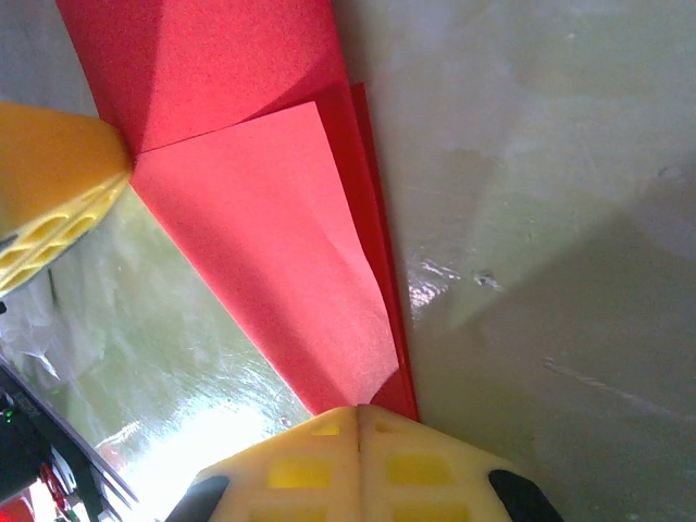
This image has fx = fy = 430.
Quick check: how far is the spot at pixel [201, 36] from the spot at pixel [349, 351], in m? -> Close to 0.071 m.
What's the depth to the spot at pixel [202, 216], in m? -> Maybe 0.106 m.
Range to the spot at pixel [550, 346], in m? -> 0.063 m.
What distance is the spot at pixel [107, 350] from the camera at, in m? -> I'd say 0.191 m.
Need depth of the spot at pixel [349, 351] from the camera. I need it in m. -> The depth is 0.089 m.
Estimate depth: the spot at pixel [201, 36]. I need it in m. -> Approximately 0.085 m.
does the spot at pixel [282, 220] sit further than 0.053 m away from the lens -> yes
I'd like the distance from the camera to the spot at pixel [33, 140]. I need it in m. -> Estimated at 0.102 m.
